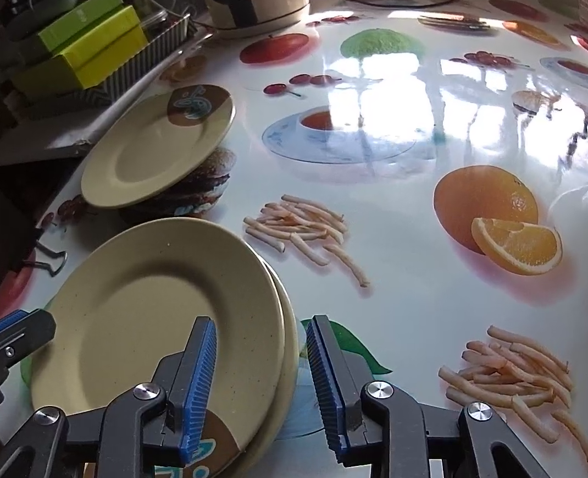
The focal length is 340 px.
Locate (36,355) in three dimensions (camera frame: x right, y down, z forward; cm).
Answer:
(-14.2, 6.7, 14.0)

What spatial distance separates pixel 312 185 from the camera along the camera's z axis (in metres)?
0.203

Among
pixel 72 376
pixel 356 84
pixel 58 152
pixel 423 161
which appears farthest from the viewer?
pixel 58 152

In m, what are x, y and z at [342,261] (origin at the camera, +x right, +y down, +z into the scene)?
(0.024, 0.011, 0.169)

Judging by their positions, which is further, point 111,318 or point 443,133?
point 443,133

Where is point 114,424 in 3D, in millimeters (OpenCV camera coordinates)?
(-39, 42, 60)

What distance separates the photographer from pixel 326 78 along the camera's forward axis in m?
0.275

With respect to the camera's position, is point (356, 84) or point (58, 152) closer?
point (356, 84)

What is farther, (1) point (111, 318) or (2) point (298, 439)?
(1) point (111, 318)

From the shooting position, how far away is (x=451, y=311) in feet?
0.457

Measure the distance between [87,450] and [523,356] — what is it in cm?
16.2

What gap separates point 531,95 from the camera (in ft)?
0.688

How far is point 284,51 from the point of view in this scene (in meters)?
0.328

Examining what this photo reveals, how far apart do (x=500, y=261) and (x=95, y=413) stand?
175 mm

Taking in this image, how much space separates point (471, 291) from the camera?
14.2 cm

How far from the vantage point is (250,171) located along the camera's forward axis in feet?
0.735

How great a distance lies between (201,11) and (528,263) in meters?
0.701

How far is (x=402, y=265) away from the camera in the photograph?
0.520 ft

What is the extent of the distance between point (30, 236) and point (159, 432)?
0.974 feet

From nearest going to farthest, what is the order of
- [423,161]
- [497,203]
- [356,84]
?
1. [497,203]
2. [423,161]
3. [356,84]

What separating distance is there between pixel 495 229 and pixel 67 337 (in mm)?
242

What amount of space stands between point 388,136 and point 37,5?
1.733ft

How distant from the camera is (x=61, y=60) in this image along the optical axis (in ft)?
1.088
